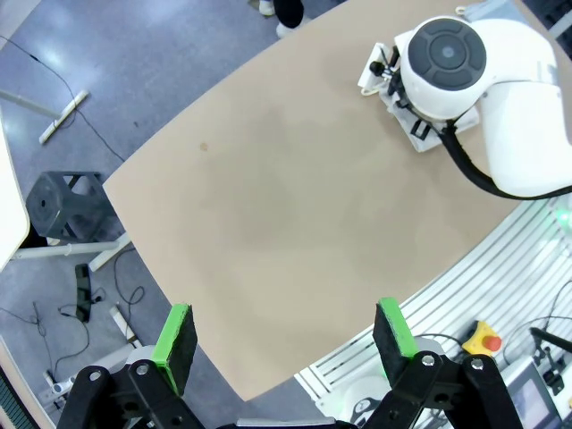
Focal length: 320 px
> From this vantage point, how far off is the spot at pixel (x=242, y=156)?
64.9 centimeters
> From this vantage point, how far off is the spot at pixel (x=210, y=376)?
156.9 centimeters
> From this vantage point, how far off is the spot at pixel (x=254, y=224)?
64.2 centimeters
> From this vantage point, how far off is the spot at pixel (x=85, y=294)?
164.6 centimeters
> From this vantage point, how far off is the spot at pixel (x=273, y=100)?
64.5 centimeters
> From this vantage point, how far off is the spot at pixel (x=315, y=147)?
63.1 centimeters
